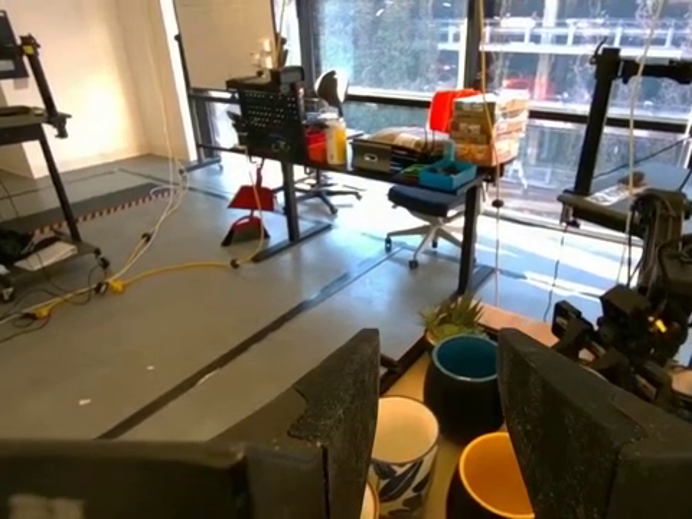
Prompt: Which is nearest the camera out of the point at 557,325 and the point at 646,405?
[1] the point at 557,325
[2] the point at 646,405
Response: 2

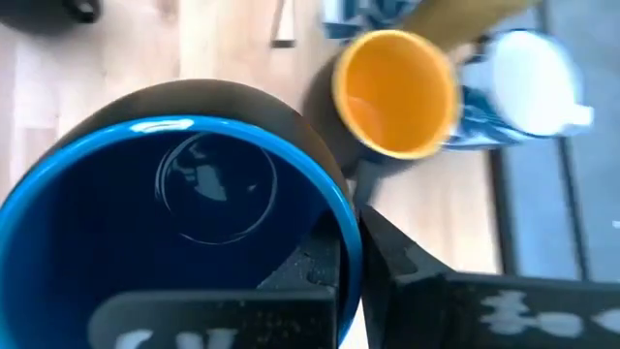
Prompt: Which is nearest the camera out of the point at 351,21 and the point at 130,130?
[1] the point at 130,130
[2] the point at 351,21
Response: 1

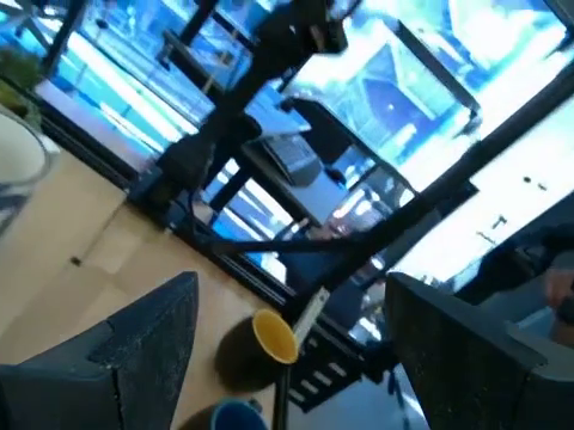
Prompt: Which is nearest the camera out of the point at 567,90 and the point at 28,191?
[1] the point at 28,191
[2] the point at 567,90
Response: 1

